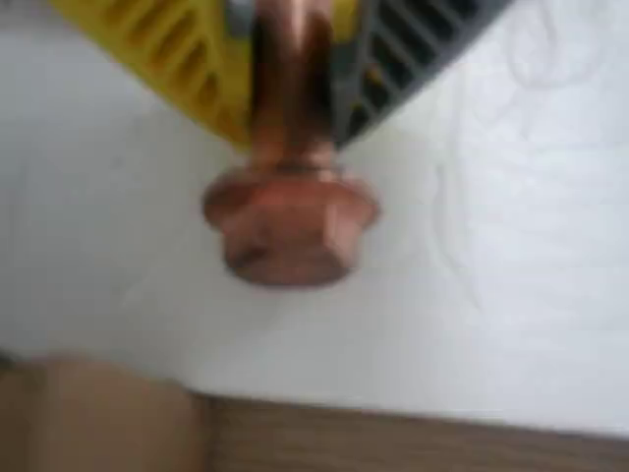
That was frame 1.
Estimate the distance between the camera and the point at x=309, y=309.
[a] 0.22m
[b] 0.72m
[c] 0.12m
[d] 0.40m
[c]
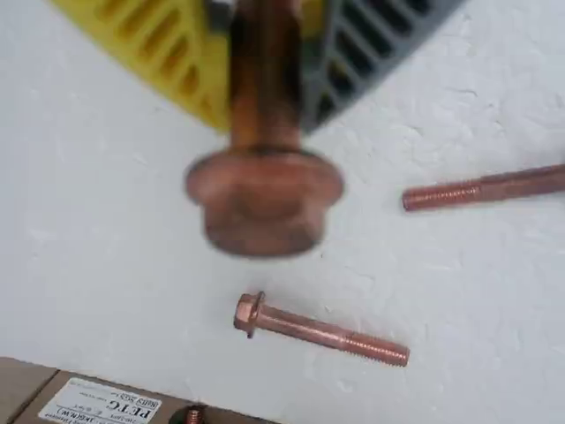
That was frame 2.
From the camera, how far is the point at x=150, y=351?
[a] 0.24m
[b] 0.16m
[a]
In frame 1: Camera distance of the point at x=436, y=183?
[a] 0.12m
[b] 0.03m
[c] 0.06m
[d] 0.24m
[a]
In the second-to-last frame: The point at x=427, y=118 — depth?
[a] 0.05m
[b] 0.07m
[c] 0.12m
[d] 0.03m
[c]
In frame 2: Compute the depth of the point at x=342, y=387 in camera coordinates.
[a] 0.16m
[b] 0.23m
[b]
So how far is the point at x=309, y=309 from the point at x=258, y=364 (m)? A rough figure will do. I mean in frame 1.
0.02m
